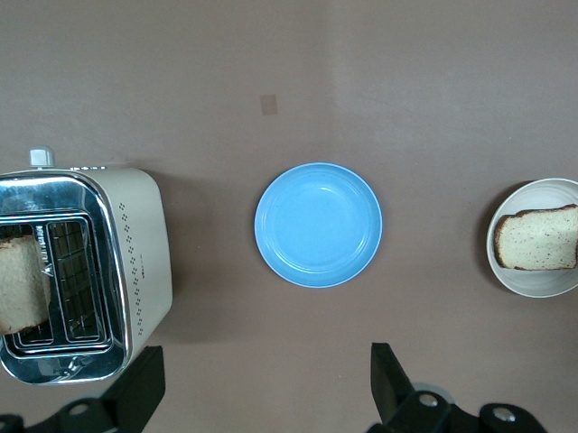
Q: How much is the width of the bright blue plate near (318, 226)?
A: Around 0.199m, I'd say.
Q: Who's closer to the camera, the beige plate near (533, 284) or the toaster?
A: The toaster sits closer.
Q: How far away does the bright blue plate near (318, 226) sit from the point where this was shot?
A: That's 0.557m.
